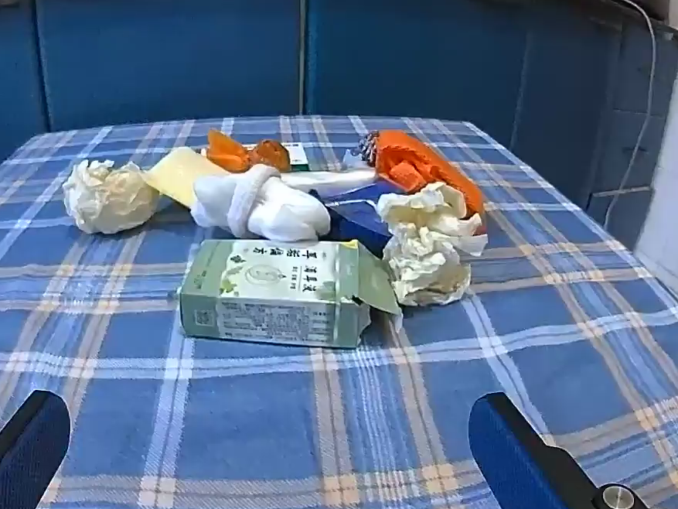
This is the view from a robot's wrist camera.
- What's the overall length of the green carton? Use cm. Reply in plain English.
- It comes to about 10.3 centimeters.
